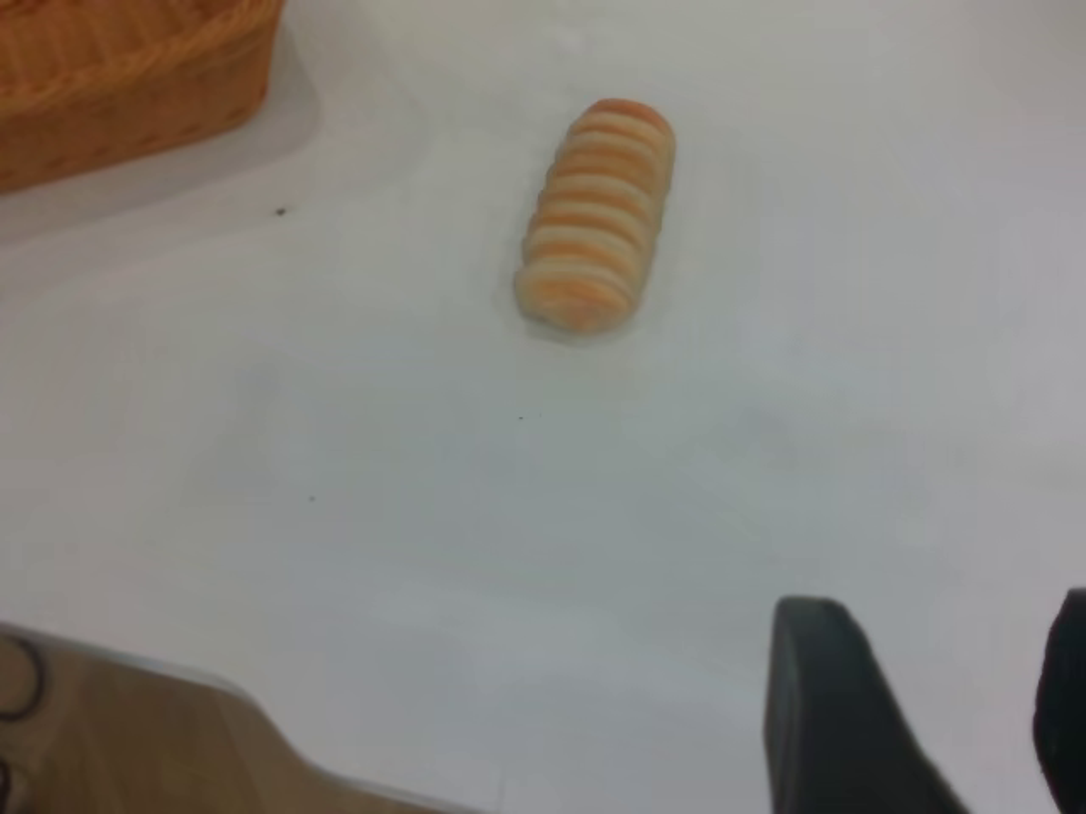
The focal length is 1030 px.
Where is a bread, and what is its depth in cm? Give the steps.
Location: (596, 212)
Endpoints: (539, 201), (659, 231)
Size in pixels = √((659 − 539)² + (231 − 201)²) = 124 px
Physical size ≈ 6.2 cm
Distance = focal length × physical size ÷ size in pixels = 1030 × 6.2 ÷ 124 = 51.5 cm
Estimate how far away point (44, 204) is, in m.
0.54
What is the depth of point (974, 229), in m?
0.57
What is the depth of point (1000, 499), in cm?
48.1
